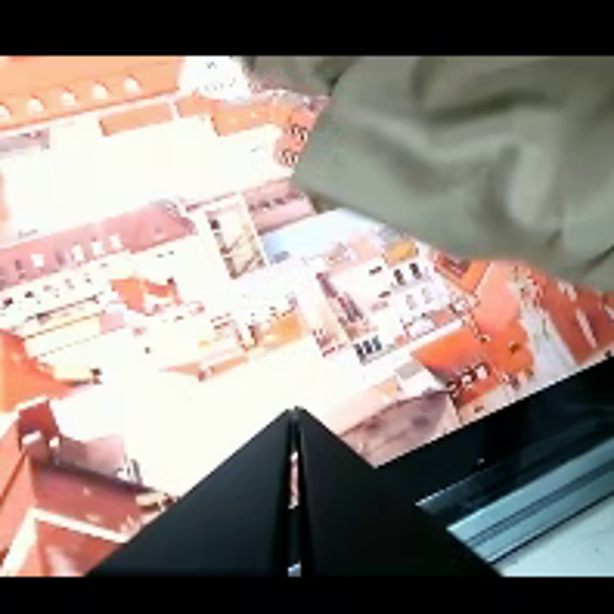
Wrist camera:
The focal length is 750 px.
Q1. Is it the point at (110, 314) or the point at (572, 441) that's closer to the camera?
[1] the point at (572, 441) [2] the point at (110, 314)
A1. 2

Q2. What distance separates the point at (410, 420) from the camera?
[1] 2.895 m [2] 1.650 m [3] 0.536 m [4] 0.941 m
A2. 3

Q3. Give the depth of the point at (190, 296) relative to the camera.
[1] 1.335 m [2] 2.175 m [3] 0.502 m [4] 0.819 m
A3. 3

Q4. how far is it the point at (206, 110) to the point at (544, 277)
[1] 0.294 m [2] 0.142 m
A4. 1

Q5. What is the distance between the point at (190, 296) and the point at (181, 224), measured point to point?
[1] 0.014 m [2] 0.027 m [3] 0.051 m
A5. 3

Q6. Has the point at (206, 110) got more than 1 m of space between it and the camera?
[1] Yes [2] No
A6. 2

